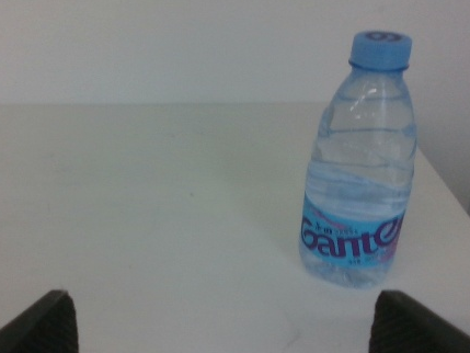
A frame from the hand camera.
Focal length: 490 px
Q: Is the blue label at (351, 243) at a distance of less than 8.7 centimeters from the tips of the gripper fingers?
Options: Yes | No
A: No
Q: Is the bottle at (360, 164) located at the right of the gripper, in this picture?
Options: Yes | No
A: Yes
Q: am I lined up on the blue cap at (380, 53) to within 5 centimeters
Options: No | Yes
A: No
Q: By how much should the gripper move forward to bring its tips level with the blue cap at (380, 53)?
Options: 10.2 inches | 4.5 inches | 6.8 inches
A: 6.8 inches
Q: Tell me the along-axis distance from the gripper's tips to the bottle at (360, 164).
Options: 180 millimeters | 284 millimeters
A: 180 millimeters
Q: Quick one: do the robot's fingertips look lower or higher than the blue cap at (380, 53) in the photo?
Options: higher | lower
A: lower
